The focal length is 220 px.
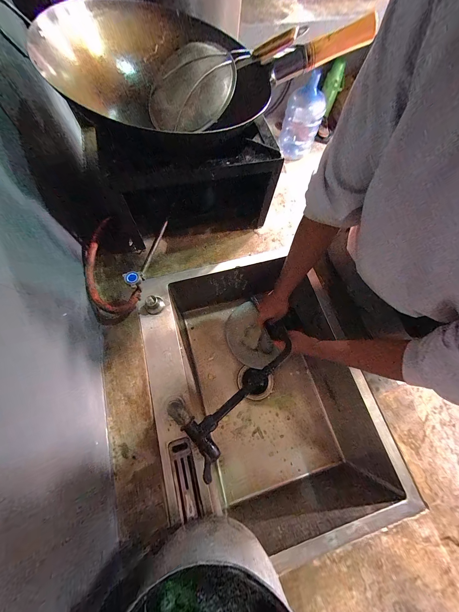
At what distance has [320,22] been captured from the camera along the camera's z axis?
3.382 ft

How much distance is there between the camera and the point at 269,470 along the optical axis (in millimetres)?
592

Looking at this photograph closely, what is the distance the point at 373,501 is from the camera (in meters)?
0.433

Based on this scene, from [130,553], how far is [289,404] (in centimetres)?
46.1

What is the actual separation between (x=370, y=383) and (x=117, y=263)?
0.650 meters

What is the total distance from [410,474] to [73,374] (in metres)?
0.690

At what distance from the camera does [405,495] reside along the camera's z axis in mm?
417

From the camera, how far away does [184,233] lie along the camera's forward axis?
60.1 centimetres

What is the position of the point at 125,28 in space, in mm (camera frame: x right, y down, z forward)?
(-208, -556, 448)

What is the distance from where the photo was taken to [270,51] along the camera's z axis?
0.443 metres

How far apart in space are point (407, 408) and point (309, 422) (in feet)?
0.819

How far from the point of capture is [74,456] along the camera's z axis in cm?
40.5

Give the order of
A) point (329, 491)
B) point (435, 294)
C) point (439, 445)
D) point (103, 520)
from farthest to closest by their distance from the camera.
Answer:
point (329, 491) > point (439, 445) > point (103, 520) > point (435, 294)

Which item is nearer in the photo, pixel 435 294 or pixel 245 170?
pixel 435 294

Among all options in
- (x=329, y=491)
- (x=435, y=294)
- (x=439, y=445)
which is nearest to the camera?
(x=435, y=294)

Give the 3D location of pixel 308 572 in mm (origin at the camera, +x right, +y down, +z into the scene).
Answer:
(133, 447, 375)

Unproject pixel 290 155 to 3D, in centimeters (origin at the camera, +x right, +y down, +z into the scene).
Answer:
(46.2, -113.4, 167.9)

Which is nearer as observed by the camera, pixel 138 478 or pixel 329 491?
pixel 138 478

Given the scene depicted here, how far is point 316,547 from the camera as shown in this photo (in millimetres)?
384

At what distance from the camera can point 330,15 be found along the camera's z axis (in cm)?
106.1

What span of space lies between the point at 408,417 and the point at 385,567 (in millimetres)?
253

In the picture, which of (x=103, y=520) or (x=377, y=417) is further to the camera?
(x=377, y=417)

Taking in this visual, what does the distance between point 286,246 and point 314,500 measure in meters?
0.593
